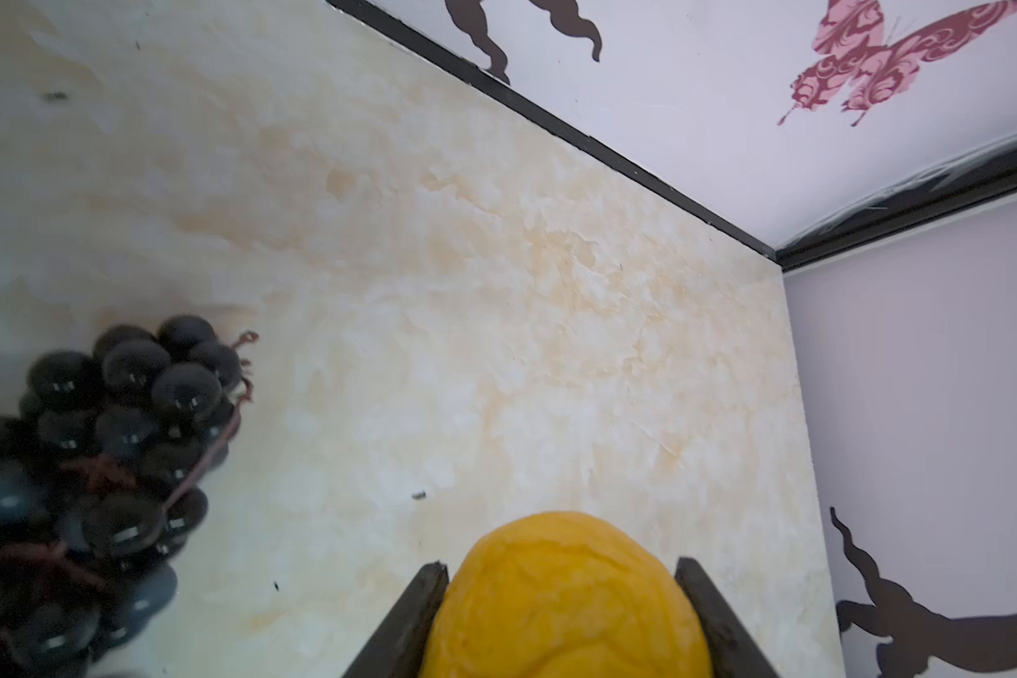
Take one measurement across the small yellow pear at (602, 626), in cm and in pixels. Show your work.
Real size ≈ 4.7 cm
Edges: (433, 626), (700, 626)
Apparent size = 700 - 433 = 267 px
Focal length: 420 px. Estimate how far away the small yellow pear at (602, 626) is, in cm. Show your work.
Depth = focal length × real size / apparent size = 420 × 4.7 / 267 = 7.4 cm
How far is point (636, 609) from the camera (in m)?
0.072
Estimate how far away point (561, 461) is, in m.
0.317
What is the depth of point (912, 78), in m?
0.426
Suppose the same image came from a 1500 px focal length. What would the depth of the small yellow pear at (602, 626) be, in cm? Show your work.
Depth = focal length × real size / apparent size = 1500 × 4.7 / 267 = 26.4 cm
